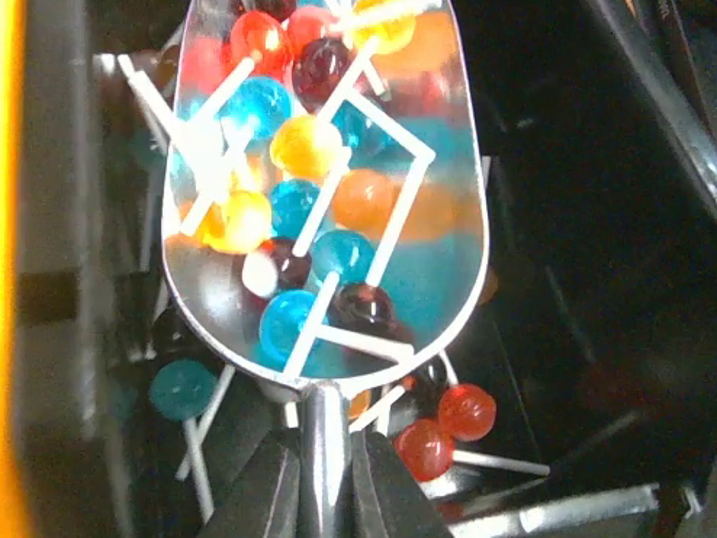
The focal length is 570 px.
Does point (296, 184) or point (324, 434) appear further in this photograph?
point (296, 184)

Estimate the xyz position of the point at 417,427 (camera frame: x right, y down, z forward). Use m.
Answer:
(0.014, 0.039, 0.143)

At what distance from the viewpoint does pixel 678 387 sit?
110 millimetres

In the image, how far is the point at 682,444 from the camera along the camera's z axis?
0.360ft

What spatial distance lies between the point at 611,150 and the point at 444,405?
2.76 inches

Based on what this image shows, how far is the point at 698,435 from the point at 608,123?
2.47 inches

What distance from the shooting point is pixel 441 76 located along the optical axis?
0.409ft

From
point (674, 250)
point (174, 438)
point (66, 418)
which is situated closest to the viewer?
point (66, 418)

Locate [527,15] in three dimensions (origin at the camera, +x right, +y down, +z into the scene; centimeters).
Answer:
(4.1, -6.2, 14.1)

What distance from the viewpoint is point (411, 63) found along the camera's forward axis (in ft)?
0.42

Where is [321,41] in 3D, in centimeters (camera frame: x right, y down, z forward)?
(-0.8, -4.9, 12.2)

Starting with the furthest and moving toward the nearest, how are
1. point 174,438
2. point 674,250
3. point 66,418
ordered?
point 174,438
point 674,250
point 66,418

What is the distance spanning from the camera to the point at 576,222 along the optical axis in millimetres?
134

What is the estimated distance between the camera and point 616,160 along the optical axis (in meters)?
0.12

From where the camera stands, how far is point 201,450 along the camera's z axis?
0.14 metres

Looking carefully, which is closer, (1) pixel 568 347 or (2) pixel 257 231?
(2) pixel 257 231

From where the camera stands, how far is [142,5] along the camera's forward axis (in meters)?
0.14

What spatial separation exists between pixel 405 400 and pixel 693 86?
7.31 inches

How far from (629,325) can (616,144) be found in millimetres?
38

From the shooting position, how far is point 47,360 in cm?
7.1

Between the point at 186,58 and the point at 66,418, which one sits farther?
the point at 186,58

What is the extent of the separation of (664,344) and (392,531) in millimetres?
76

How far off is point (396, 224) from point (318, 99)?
3.3cm
